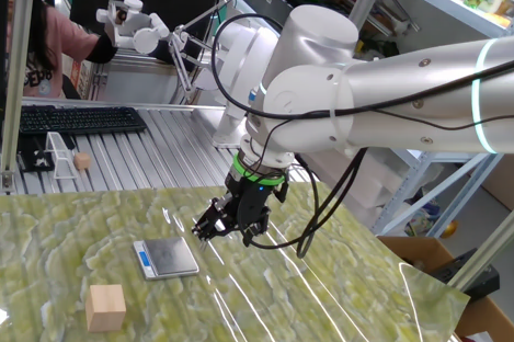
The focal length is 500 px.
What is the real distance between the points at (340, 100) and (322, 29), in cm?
16.6
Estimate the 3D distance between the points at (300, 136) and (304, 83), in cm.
5.7
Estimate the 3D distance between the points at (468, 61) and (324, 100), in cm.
13.8
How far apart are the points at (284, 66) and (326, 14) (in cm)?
8.7
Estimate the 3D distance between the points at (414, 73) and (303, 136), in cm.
13.4
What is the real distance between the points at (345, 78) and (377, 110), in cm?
5.1
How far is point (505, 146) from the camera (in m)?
0.41
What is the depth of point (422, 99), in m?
0.44
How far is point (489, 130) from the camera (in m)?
0.41
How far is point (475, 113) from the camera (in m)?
0.41
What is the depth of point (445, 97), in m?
0.42
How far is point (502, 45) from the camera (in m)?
0.41
